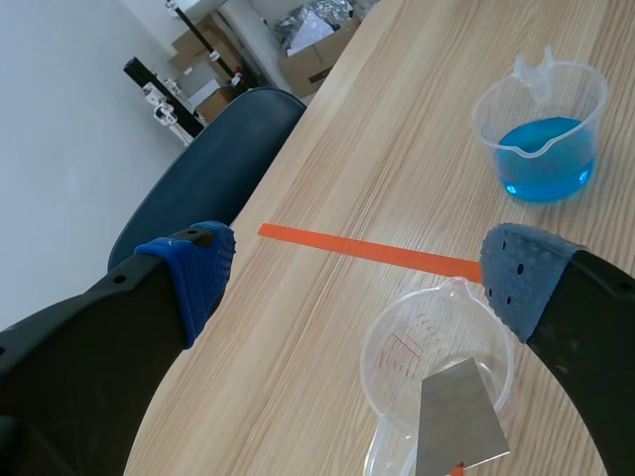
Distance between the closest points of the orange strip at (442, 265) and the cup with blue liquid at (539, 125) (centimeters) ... 6.5 centimeters
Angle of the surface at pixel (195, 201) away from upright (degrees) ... 29 degrees
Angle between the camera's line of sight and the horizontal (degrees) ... 42 degrees
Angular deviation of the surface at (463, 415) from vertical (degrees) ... 38 degrees
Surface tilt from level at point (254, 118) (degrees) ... 54 degrees
